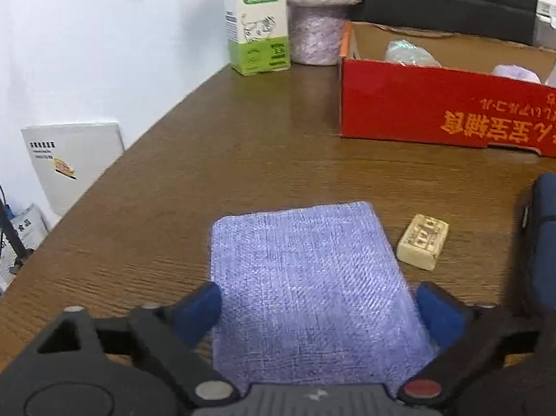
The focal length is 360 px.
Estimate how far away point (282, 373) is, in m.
0.123
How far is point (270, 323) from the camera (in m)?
0.141
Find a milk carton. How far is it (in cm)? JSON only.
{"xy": [257, 1], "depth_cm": 41.4}
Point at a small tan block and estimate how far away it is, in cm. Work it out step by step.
Position in the image: (423, 241)
Edge pixels: (401, 235), (442, 248)
Apparent size = √((442 − 401)² + (248 − 235)²) = 43 px
True size ≈ 2.3 cm
Distance from the camera = focal length × true size / apparent size = 360 × 2.3 / 43 = 19.3 cm
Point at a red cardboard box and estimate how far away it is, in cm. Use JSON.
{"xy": [465, 110], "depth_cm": 27.4}
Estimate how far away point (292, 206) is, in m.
0.230
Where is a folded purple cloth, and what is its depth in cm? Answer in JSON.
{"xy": [312, 287], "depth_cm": 15.5}
